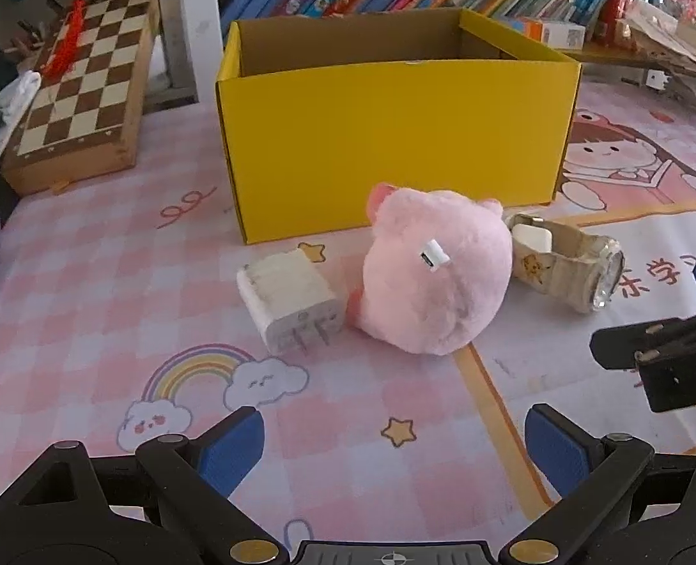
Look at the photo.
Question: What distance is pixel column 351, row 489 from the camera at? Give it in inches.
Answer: 7.5 in, roughly.

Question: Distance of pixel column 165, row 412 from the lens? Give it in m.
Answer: Roughly 0.225 m.

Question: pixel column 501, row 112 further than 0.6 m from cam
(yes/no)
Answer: No

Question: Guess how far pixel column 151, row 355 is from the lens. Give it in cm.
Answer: Depth: 25.3 cm.

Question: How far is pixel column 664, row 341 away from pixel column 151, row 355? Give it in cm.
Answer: Looks like 24.9 cm.

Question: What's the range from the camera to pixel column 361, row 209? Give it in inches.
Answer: Roughly 12.6 in.

